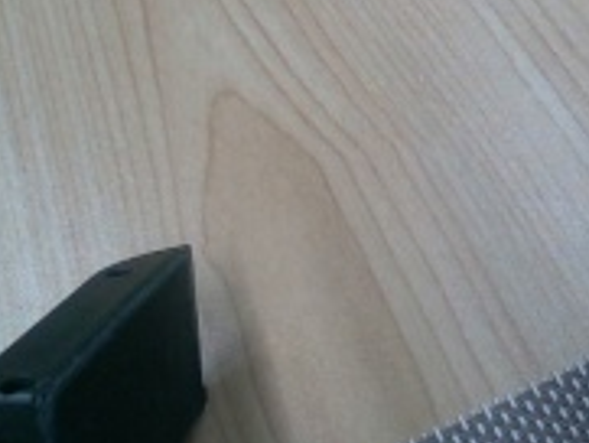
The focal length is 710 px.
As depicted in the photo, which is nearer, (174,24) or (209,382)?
(209,382)

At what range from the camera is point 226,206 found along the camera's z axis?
121 millimetres

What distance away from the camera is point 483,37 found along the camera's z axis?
134 millimetres

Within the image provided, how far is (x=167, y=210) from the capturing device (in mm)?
123

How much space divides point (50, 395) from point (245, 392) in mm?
43

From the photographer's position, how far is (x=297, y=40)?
0.456 ft

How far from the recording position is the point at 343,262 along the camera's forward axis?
113mm

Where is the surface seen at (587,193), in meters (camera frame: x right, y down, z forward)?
(0.049, -0.005, 0.113)

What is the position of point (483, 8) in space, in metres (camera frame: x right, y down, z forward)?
(0.037, -0.042, 0.138)

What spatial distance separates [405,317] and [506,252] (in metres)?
0.020

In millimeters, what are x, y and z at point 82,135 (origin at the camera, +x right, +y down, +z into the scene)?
(-37, -15, 133)

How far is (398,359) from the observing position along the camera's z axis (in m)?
0.103

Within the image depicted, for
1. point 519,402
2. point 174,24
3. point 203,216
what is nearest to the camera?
point 519,402

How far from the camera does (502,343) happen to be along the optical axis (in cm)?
10.2

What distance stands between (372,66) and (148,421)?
0.262ft

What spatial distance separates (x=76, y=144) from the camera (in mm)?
132

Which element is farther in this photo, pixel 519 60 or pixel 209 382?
pixel 519 60

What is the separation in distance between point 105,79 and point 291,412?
2.90 inches

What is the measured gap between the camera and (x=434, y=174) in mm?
119

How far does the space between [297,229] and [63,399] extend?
0.188 ft

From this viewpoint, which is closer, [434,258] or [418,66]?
[434,258]

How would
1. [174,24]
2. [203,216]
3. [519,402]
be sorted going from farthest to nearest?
[174,24] > [203,216] > [519,402]
